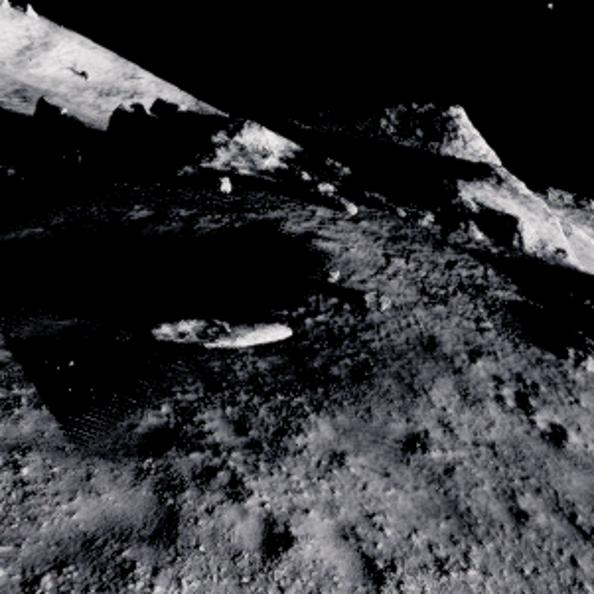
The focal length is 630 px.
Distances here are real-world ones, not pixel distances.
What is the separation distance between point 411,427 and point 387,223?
18.2 m

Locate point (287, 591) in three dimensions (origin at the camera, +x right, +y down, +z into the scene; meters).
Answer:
(-0.08, 2.70, 5.52)

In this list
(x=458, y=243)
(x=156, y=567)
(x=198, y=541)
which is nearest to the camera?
(x=156, y=567)

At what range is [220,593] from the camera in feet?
17.1

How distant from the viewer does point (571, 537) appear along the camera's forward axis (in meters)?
8.38

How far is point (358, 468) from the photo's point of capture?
8413mm

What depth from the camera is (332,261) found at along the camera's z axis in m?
19.2

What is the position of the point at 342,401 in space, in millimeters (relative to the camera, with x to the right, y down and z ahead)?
(805, 1808, 10553)

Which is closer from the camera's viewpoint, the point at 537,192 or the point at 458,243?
the point at 458,243

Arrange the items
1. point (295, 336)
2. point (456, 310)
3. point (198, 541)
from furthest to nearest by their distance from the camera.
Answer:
point (456, 310), point (295, 336), point (198, 541)

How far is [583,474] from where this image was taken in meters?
10.8

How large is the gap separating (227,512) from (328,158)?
29.3 meters

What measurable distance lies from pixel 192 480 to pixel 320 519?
1.49 m

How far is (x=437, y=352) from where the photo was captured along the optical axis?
14.6m

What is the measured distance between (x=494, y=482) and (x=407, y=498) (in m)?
2.03

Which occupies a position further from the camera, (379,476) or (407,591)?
(379,476)

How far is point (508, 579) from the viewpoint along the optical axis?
274 inches

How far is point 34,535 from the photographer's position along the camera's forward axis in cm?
524

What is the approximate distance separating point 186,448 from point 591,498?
682 centimetres

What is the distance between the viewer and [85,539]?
5350mm

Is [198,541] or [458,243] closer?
[198,541]

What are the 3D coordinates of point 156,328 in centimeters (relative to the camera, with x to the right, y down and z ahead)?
(-244, 61, 1137)

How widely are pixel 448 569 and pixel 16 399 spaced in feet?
17.7
